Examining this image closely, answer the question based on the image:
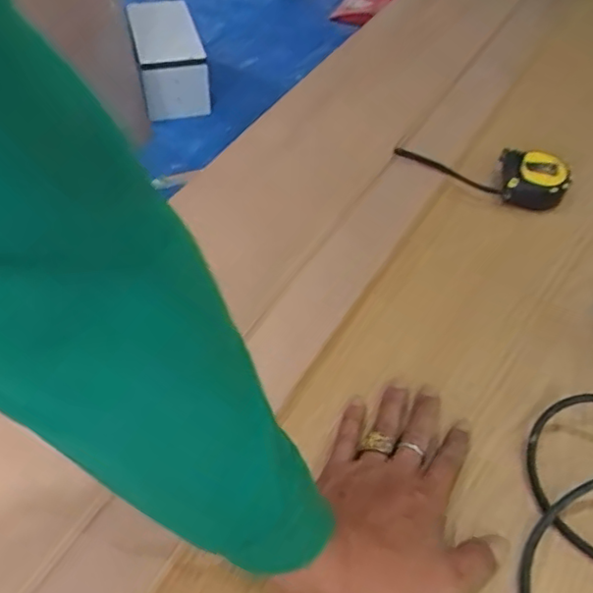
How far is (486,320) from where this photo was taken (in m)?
0.596

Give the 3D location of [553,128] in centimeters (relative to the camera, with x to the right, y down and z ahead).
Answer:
(40.9, -26.8, 100.3)

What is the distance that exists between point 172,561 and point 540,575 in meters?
0.255

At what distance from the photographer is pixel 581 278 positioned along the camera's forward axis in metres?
0.618

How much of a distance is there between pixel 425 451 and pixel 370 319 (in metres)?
0.168

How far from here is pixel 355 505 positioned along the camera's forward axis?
41.1 cm

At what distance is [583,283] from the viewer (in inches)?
24.29

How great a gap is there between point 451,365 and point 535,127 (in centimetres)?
62.1

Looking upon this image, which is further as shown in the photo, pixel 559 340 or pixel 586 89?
pixel 586 89

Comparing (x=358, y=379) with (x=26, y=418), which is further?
(x=358, y=379)

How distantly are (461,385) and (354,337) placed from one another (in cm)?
10.6

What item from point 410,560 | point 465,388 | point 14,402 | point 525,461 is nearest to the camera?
point 14,402

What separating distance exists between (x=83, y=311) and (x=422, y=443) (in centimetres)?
30.3

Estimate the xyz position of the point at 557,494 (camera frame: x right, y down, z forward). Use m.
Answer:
(0.190, 0.144, 0.460)

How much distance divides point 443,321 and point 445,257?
84mm

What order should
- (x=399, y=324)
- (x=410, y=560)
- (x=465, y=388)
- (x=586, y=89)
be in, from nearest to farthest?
(x=410, y=560) → (x=465, y=388) → (x=399, y=324) → (x=586, y=89)

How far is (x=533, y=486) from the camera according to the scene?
0.471 m

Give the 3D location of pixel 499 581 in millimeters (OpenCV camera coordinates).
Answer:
(134, 188, 416)

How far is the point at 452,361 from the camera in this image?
1.833 feet

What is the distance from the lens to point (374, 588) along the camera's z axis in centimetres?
37.6

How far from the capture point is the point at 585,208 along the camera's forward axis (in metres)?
0.699

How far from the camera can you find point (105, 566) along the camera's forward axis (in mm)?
407

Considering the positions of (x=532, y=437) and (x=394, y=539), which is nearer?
(x=394, y=539)
